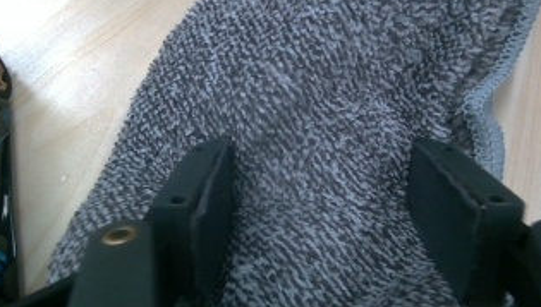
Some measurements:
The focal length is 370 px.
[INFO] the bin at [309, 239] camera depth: not in frame
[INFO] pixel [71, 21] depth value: 15.5cm
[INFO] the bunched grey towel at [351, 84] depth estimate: 10.5cm
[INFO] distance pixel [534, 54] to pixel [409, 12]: 7.7cm
